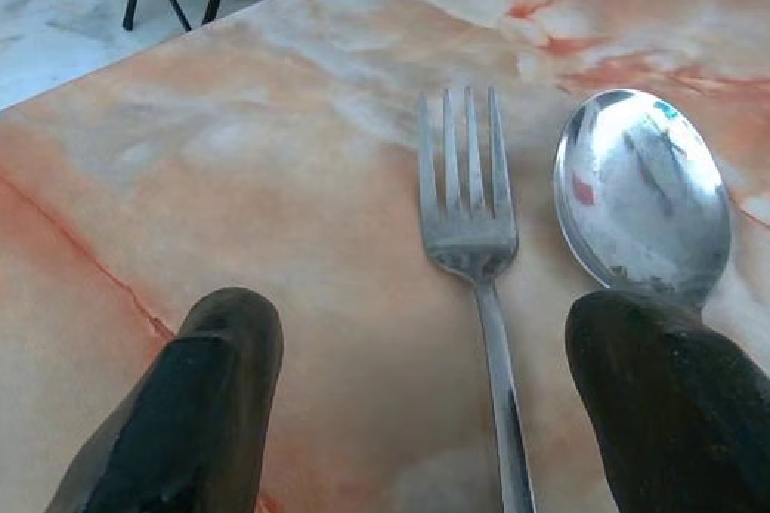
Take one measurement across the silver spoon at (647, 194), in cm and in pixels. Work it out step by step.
Real size: about 3.8 cm
Edge pixels: (555, 170), (728, 216)
Size in pixels = sqrt((728 - 555)^2 + (216 - 170)^2) = 179 px
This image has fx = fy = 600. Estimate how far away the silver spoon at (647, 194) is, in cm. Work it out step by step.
Distance = focal length * real size / size in pixels = 600 * 3.8 / 179 = 12.7 cm
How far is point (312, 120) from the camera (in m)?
0.17
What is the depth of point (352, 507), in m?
0.11
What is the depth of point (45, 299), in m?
0.14
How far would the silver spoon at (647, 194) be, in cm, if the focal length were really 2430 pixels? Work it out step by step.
Distance = focal length * real size / size in pixels = 2430 * 3.8 / 179 = 51.6 cm
